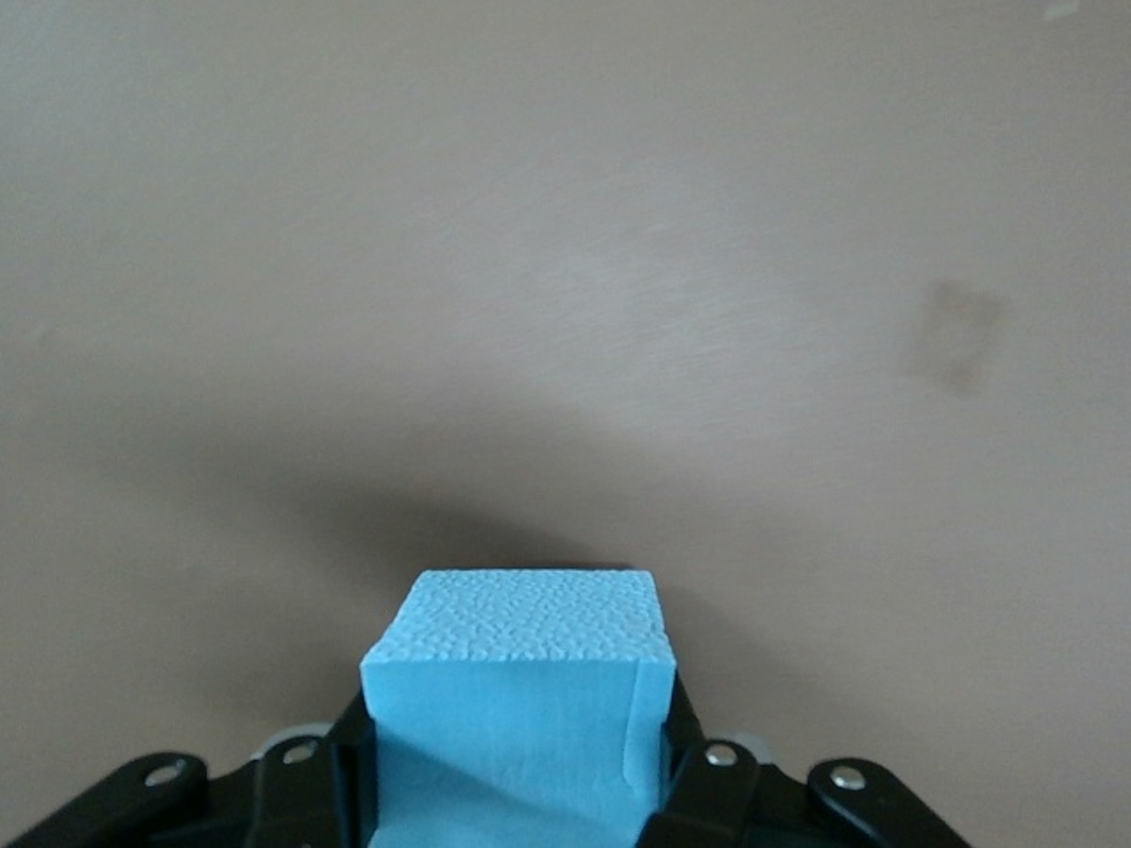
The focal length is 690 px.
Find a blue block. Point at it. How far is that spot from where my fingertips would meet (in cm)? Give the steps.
Where the fingertips would meet: pixel (528, 690), depth ≈ 16.4 cm
Blue block: pixel (516, 688), depth ≈ 12.7 cm
Ahead = object depth - fingertip depth = 12.7 - 16.4 = -3.7 cm
Right of the fingertips ≈ 0.0 cm
Down from the fingertips ≈ -1.5 cm
Total distance = sqrt(ahead^2 + right^2 + down^2) = sqrt((-3.7)^2 + 0.0^2 + (-1.5)^2) = 4.0 cm
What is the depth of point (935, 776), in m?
0.187
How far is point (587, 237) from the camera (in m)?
0.173
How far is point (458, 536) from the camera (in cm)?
18.0
